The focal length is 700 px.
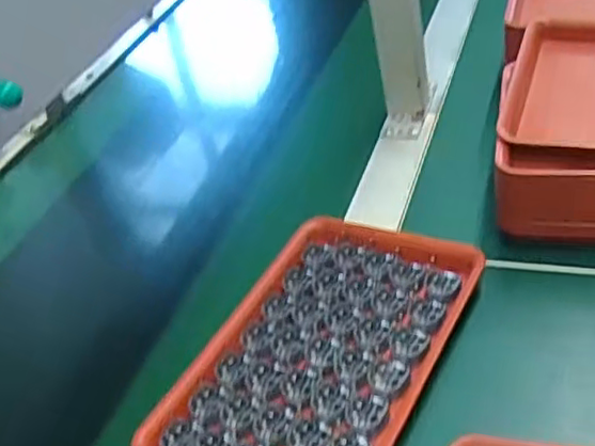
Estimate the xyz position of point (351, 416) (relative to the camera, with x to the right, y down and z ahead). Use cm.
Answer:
(3.4, 12.2, 43.6)

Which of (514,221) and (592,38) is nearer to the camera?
(514,221)

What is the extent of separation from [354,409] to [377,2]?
13.88 inches

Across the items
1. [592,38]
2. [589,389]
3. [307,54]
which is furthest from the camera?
[307,54]

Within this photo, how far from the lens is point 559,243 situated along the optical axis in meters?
0.517

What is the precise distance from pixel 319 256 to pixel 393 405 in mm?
155

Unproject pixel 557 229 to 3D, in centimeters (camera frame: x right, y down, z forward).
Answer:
(19.5, 0.5, 50.8)

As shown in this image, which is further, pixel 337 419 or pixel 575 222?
pixel 575 222

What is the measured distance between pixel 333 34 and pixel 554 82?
1.159m

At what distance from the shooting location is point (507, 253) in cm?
53.0

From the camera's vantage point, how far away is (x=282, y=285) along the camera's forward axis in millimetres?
543

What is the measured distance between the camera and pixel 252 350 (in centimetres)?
49.9

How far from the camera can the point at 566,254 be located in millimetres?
512

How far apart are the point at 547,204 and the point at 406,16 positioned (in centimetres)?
23.3

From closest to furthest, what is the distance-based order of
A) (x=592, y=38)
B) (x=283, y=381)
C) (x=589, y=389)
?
(x=589, y=389) → (x=283, y=381) → (x=592, y=38)

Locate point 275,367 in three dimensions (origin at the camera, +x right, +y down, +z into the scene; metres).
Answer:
(-0.015, 0.099, 0.483)

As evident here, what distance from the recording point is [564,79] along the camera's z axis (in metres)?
0.587

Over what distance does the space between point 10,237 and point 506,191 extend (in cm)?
62.1

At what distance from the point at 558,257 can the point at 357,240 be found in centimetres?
15.5

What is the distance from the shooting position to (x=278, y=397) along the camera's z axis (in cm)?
46.3

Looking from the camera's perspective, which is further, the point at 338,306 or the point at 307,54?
the point at 307,54

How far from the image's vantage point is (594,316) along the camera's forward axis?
469mm

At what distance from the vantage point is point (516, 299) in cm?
49.5
